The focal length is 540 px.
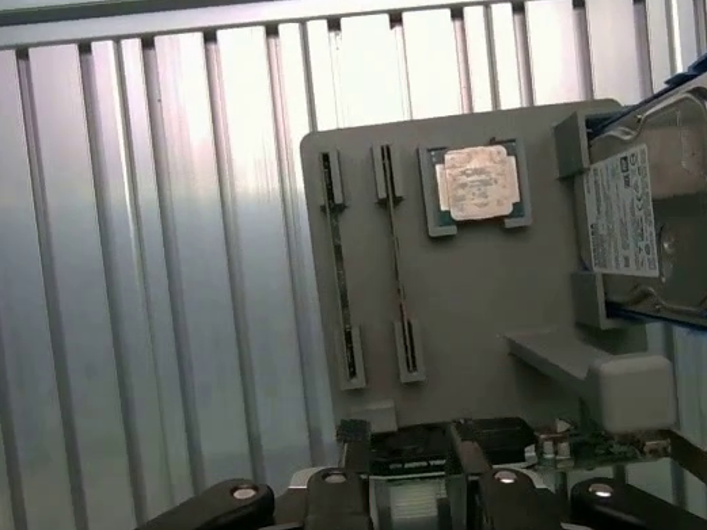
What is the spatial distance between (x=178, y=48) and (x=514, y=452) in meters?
0.314

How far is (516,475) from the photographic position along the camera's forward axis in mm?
106

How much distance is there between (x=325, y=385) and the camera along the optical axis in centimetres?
34.5

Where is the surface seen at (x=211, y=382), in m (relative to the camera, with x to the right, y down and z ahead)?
(-0.091, 0.076, 0.347)

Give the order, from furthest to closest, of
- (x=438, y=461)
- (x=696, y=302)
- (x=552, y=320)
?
1. (x=552, y=320)
2. (x=438, y=461)
3. (x=696, y=302)

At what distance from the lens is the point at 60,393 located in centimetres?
35.1

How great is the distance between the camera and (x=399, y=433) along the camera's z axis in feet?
0.995

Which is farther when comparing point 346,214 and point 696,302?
point 346,214

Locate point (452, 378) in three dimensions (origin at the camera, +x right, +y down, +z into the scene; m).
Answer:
(0.063, 0.072, 0.334)

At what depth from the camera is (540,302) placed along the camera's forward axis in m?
0.333

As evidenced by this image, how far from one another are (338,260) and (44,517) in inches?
10.06

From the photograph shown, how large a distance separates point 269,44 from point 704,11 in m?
0.288

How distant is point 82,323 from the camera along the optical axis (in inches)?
13.79

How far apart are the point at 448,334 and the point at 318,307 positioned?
8.5cm

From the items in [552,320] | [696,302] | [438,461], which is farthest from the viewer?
[552,320]

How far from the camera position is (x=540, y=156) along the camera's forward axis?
33.2cm

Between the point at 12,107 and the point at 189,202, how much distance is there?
0.127m

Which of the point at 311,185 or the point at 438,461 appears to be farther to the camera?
the point at 311,185

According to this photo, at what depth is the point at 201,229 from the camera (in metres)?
0.347

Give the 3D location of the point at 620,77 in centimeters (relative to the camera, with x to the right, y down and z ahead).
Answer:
(17.4, -12.2, 33.7)

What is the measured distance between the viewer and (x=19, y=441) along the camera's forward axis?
35.3cm
